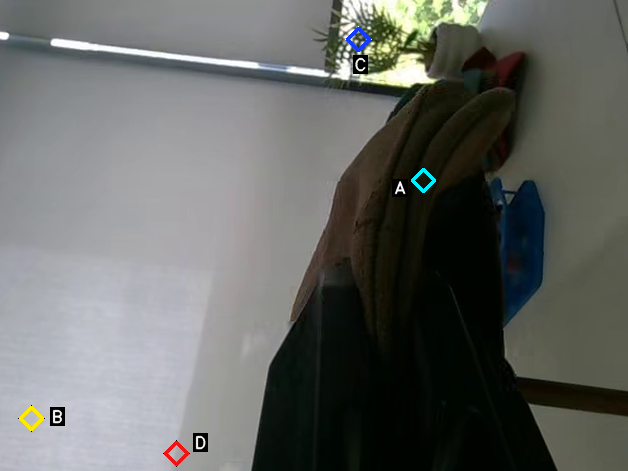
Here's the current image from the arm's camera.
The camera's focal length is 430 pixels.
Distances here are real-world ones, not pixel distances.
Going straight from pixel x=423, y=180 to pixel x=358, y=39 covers 799 millimeters.
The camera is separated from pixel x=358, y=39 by 792 millimeters.
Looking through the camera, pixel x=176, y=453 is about 699 millimeters away.
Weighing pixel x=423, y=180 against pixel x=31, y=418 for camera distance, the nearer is pixel x=423, y=180.
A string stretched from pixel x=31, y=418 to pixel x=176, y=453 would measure 246 millimeters.
